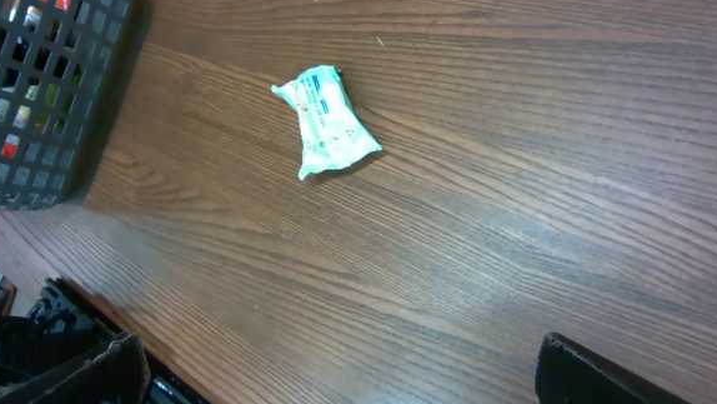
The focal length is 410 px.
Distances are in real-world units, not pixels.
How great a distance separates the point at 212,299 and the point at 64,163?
11.22 inches

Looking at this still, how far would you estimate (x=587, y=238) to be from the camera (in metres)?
0.34

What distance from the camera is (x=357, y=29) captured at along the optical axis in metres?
0.44

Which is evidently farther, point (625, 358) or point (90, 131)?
point (90, 131)

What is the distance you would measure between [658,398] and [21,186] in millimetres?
633

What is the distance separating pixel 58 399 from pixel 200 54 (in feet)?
1.77

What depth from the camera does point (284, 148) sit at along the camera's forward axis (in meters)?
0.46

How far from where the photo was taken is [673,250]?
31.3 centimetres

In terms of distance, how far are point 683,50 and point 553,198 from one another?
149mm

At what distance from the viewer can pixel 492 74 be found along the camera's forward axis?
1.257ft

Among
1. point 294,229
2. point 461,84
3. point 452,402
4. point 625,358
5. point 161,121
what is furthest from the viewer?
point 161,121

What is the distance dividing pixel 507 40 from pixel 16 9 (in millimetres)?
509

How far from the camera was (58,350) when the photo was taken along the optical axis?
419 mm

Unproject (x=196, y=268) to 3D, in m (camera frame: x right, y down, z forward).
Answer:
(-0.195, 0.080, 0.478)

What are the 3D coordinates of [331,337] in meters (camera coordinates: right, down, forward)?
(-0.027, 0.135, 0.403)

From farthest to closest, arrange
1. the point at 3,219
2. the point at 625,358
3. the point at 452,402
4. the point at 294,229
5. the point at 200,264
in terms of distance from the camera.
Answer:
the point at 3,219, the point at 200,264, the point at 294,229, the point at 452,402, the point at 625,358

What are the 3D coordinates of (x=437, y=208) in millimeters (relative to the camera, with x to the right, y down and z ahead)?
(74, 6, 384)

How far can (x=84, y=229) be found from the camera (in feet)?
1.85

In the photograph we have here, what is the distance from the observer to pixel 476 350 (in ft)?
1.16

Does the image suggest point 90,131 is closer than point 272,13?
No

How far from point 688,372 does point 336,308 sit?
0.28 meters

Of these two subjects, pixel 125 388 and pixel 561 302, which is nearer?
pixel 125 388

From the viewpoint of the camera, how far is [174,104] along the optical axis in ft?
1.75
